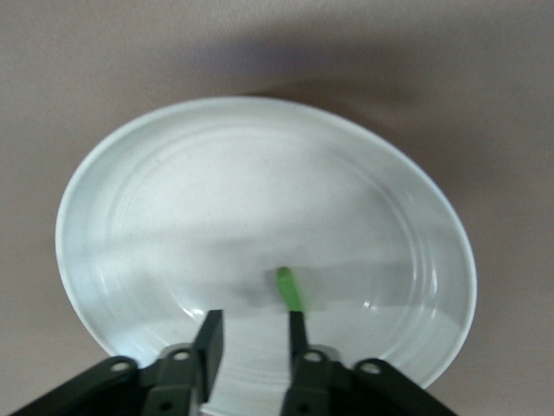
camera-to-spot at (74, 207) distance	15 cm
measured depth of the spot at (511, 352)	19 cm
farther object (the spot at (280, 263) | the spot at (501, 399))	The spot at (501, 399)
depth at the spot at (409, 249)	15 cm
the spot at (439, 324) depth estimate	16 cm
